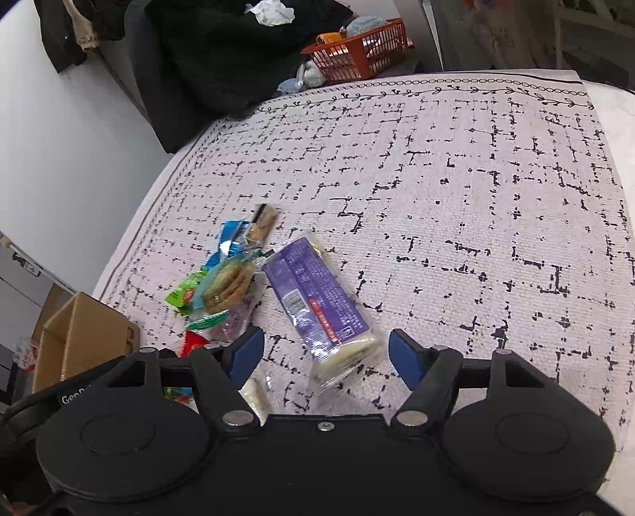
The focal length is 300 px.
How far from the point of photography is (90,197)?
101.9 centimetres

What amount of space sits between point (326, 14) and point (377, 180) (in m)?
0.50

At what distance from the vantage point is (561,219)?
169 mm

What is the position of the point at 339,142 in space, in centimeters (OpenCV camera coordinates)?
(1.5, -13.4, 31.6)

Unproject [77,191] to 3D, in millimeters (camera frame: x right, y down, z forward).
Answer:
(-1117, -314, 952)

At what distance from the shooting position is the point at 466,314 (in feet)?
0.55

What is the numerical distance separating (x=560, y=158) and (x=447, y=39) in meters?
0.60

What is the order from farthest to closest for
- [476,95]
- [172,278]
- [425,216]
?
1. [172,278]
2. [476,95]
3. [425,216]

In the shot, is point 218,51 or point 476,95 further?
point 218,51

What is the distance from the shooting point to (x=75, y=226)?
37.97 inches

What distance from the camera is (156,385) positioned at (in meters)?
0.06

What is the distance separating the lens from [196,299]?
21.9 centimetres

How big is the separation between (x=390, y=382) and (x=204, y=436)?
0.14 m

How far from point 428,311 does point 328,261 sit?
9.0 centimetres

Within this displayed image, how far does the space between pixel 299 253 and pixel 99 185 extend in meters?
1.37

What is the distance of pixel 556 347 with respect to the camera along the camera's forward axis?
5.26 inches

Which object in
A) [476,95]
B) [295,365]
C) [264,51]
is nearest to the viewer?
[295,365]

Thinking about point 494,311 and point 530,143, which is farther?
point 530,143

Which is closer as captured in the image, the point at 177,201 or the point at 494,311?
the point at 494,311

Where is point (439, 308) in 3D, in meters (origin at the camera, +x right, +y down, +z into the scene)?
(0.071, 0.030, 0.176)

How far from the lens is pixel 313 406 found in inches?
6.80

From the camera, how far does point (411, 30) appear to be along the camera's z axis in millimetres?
381
